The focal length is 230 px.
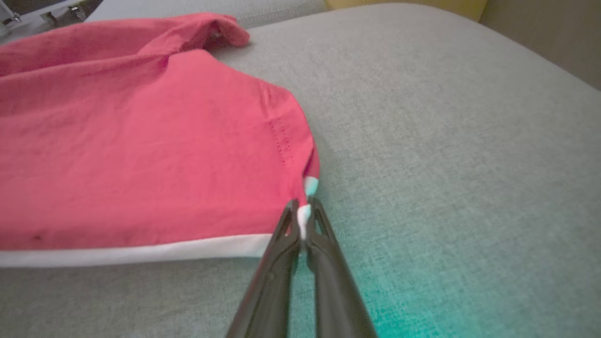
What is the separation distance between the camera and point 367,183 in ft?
0.406

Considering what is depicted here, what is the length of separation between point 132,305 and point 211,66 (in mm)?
152

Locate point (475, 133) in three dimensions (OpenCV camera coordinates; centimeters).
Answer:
(10.6, -3.3, 13.9)

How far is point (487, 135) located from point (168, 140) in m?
0.192

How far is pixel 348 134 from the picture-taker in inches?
5.67

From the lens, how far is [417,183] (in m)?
0.122

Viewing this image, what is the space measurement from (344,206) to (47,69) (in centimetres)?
21.5

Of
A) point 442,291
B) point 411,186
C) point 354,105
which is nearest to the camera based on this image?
point 442,291

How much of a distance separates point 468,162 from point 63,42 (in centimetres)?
30.0

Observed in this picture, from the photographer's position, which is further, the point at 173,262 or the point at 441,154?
the point at 441,154

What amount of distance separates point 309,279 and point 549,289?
0.100 m

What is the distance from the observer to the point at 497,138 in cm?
13.6

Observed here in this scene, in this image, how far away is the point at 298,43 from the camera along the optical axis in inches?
9.01

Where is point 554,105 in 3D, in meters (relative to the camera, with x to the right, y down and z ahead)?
(0.177, -0.058, 0.153)

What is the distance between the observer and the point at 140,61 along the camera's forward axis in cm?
16.9

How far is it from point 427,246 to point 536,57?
23.7cm

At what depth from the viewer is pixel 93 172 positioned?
12.5 centimetres

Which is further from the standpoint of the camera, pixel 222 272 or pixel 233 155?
pixel 233 155

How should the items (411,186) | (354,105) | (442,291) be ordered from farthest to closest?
1. (354,105)
2. (411,186)
3. (442,291)

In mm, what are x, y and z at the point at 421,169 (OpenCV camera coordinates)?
(66, -10, 126)

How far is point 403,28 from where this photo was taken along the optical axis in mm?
237

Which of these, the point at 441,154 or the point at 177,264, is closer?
the point at 177,264

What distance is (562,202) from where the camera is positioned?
0.111 m
